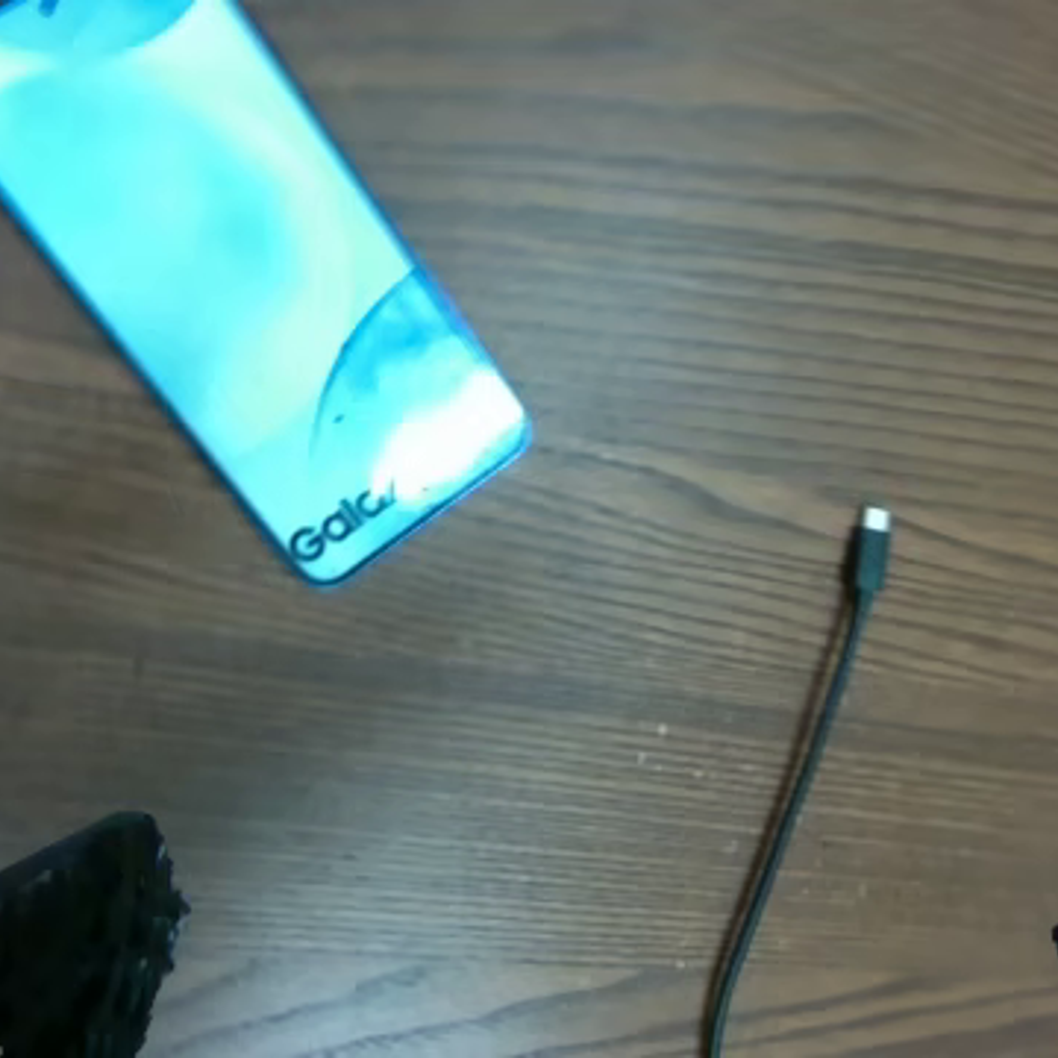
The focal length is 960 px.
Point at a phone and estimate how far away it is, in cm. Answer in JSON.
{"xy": [119, 104], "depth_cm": 22.9}
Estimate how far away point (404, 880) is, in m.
0.28
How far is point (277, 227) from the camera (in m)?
0.24
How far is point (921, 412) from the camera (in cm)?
31.9
